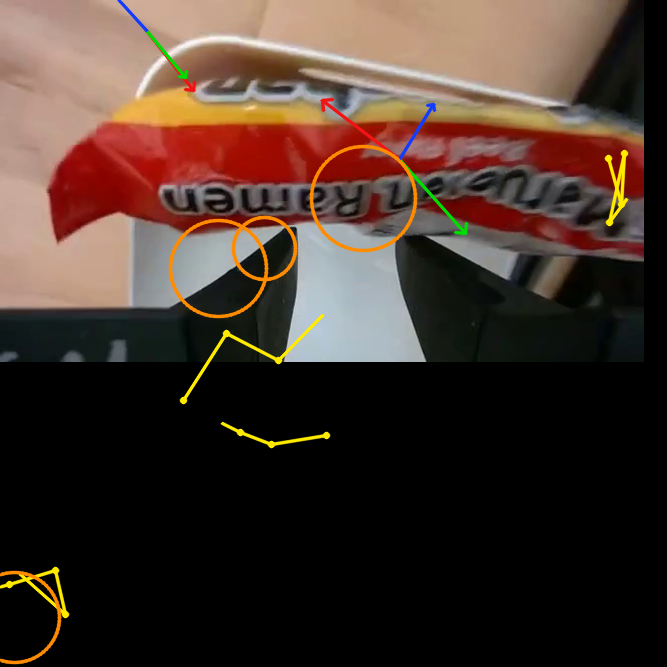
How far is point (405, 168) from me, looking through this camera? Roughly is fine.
6 centimetres
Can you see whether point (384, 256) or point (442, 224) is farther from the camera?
point (384, 256)
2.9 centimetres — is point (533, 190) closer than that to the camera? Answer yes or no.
no
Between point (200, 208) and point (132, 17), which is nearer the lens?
point (200, 208)
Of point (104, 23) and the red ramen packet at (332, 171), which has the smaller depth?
the red ramen packet at (332, 171)
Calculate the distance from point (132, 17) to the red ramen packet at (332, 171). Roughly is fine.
14 centimetres
